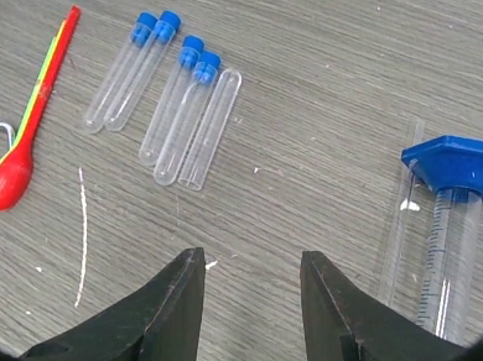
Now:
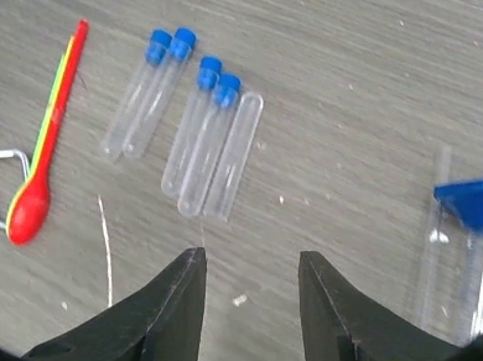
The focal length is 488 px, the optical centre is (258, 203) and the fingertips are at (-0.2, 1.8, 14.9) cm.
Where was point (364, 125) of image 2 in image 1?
[340, 101]
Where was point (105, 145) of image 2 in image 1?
[88, 117]
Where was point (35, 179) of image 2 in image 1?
[18, 149]
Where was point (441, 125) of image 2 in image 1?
[415, 101]
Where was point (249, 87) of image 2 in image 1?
[229, 65]
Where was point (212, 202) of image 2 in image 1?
[187, 172]
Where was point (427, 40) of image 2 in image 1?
[403, 23]
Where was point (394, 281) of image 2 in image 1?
[364, 248]
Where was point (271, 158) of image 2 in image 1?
[247, 131]
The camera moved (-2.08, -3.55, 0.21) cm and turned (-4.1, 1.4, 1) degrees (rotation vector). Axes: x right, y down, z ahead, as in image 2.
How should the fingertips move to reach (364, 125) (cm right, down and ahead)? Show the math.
Same point in image 1: (340, 101)
Lens distortion: small
With the camera's turn undone = (340, 101) rotated by (4.1, -1.4, -1) degrees = (327, 63)
Parallax in y = 63 - 125 = -62 px
Pixels from centre = 63 - 203 = -140 px
Depth = (focal length * move down - pixels from centre * move ahead) / parallax = (488 * (-3.55) - (-140) * 0.21) / (-62) = (-1732.4 - (-29.4)) / (-62) = -1703 / (-62) = 27.5 cm
Right of the camera = (x - centre x) * depth / focal length = (364 - 258) * 27.5 / 488 = 6.0 cm
Down from the camera = (y - centre y) * depth / focal length = (125 - 203) * 27.5 / 488 = -4.4 cm
Offset = (right, down, depth) - fingertips = (6.0, -4.4, 27.5) - (-0.2, 1.8, 14.9) = (6.2, -6.2, 12.6) cm
Would closing now pinch that exact spot? no
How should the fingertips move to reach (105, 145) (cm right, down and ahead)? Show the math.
Same point in image 1: (88, 117)
Lens distortion: small
With the camera's turn undone = (88, 117) rotated by (4.1, -1.4, -1) degrees = (70, 83)
Parallax in y = 83 - 145 = -62 px
Pixels from centre = 83 - 203 = -120 px
Depth = (focal length * move down - pixels from centre * move ahead) / parallax = (488 * (-3.55) - (-120) * 0.21) / (-62) = (-1732.4 - (-25.2)) / (-62) = -1707.2 / (-62) = 27.5 cm
Right of the camera = (x - centre x) * depth / focal length = (105 - 258) * 27.5 / 488 = -8.6 cm
Down from the camera = (y - centre y) * depth / focal length = (145 - 203) * 27.5 / 488 = -3.3 cm
Offset = (right, down, depth) - fingertips = (-8.6, -3.3, 27.5) - (-0.2, 1.8, 14.9) = (-8.4, -5.1, 12.6) cm
Would closing now pinch that exact spot? no
